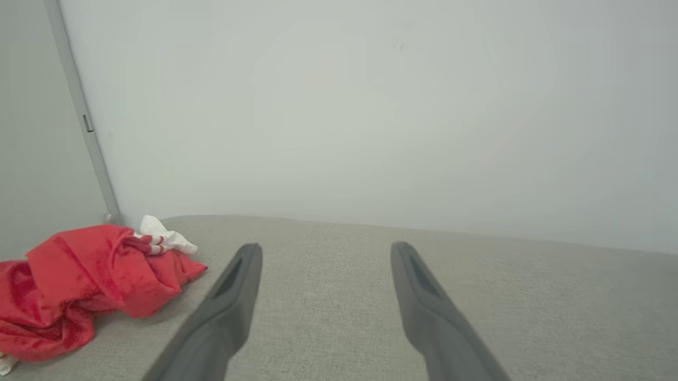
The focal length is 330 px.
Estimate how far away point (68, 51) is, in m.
0.624
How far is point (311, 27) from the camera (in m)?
0.562
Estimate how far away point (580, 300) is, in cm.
32.7
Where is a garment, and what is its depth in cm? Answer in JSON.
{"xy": [66, 286], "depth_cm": 26.2}
